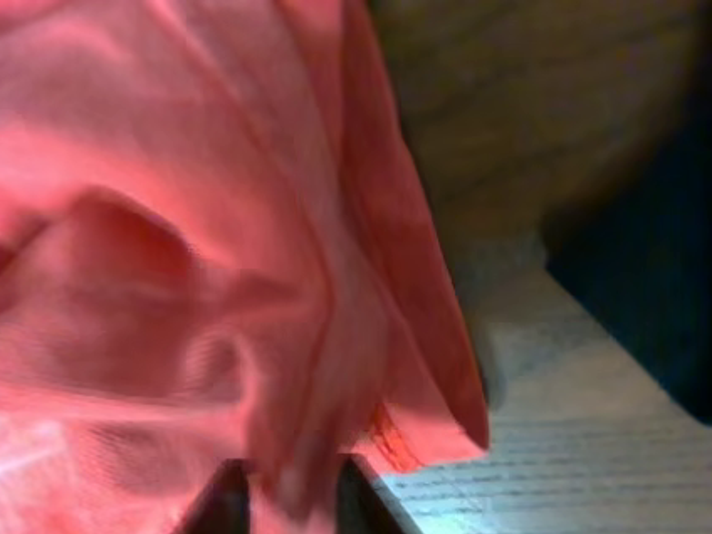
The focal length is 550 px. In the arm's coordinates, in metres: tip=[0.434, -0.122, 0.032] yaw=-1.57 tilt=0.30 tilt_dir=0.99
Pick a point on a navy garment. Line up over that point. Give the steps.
Navy garment: pixel (694, 267)
Going straight down, the gripper lands at: (332, 398)
Error right in the image ≈ 0.067 m
Error up in the image ≈ 0.039 m
Image right, in the arm's axes = (cos(yaw), sin(yaw)) = (cos(-1.57), sin(-1.57)) = (0.001, -1.000)
Image up, in the arm's axes = (-sin(yaw), cos(yaw)) = (1.000, 0.001)
Move = error right · image right + error up · image up = 0.067 · (0.001, -1.000) + 0.039 · (1.000, 0.001) = (0.039, -0.067) m
New position = tip + move = (0.434, -0.122) + (0.039, -0.067) = (0.473, -0.189) m
Length of the move = √(0.039² + (-0.067)²) = 0.078 m
Lined up to begin with (within 0.02 m)? 0.078 ≥ 0.02, so no
